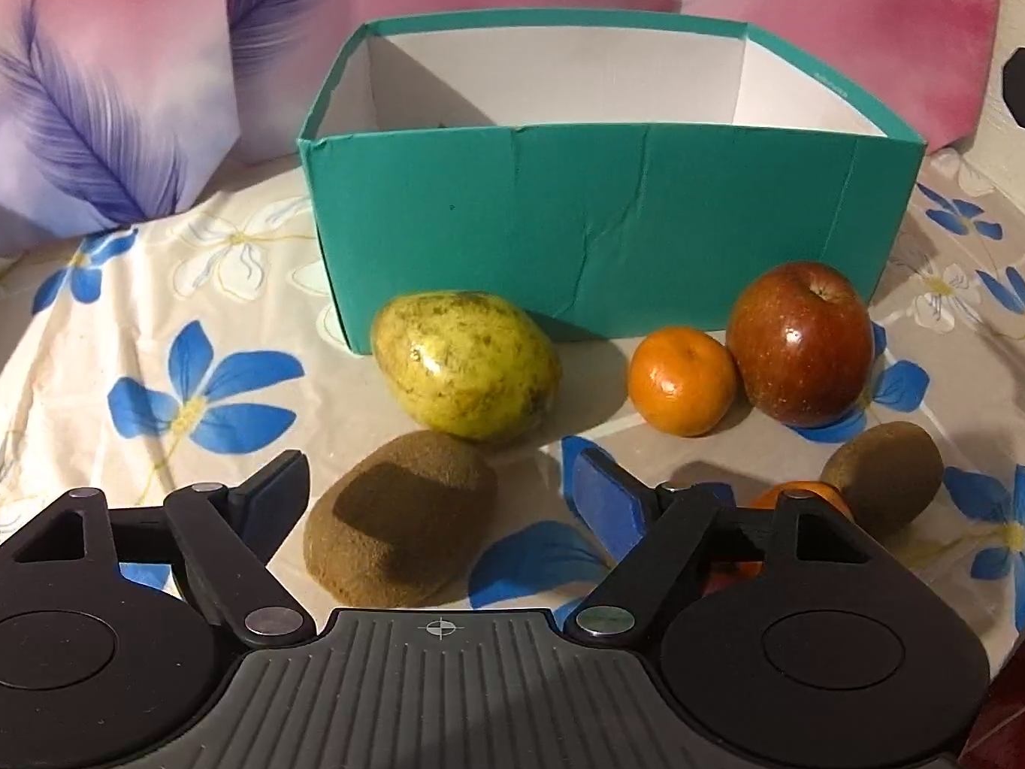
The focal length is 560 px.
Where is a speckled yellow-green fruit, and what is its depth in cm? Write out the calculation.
Location: (468, 363)
Edges: (379, 366), (560, 366)
Span in pixels = 560 - 379 = 181 px
Real span ≈ 6.4 cm
Distance from the camera = focal length × real span / span in pixels = 560 × 6.4 / 181 = 19.8 cm
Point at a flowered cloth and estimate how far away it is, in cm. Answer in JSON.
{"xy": [146, 359], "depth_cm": 26.8}
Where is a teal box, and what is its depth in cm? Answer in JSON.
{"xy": [606, 170], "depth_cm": 19.2}
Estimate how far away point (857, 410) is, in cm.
20.4
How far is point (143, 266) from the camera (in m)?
0.331
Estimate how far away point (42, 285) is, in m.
0.334
